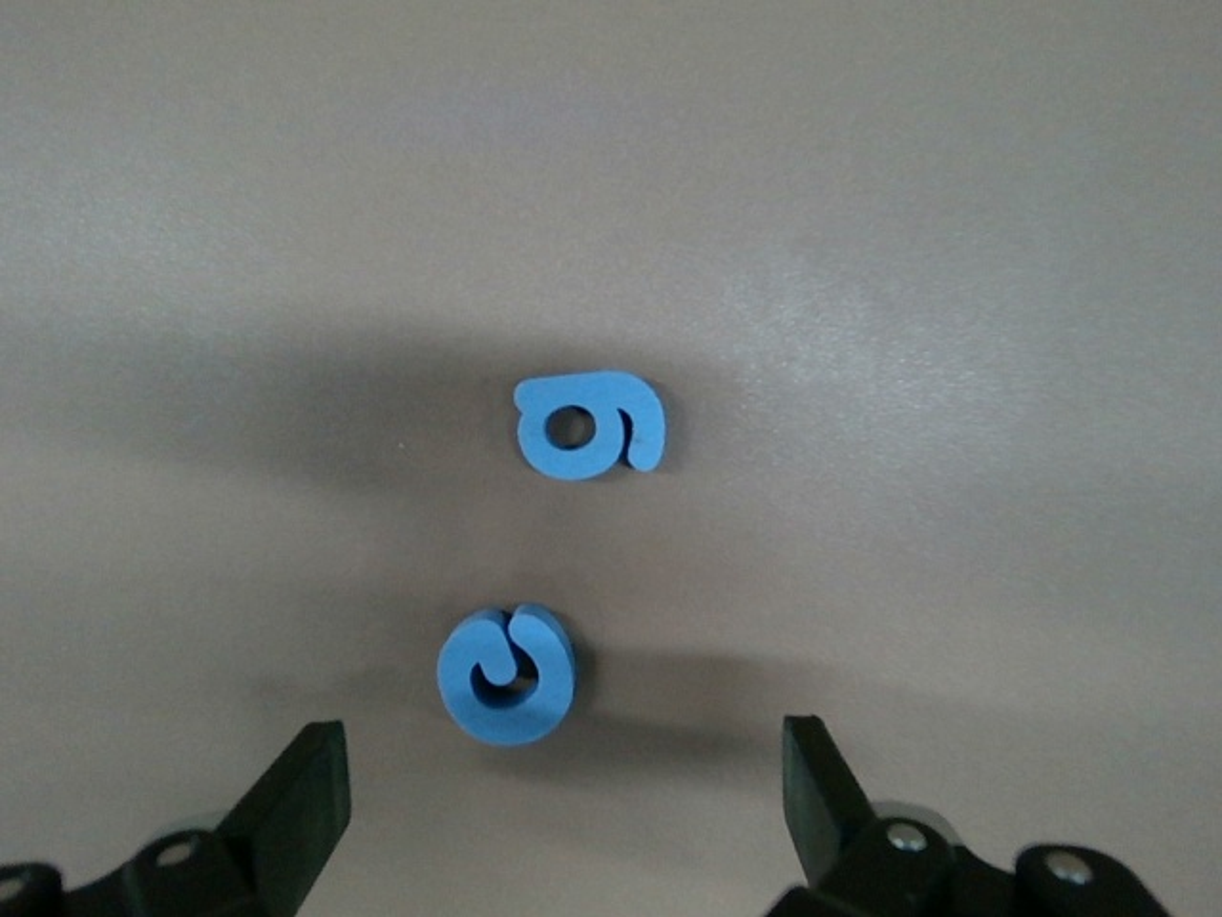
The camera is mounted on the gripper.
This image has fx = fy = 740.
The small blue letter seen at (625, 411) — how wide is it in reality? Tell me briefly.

Somewhere near 23 mm.

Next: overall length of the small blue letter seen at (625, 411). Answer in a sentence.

My estimate is 33 mm.

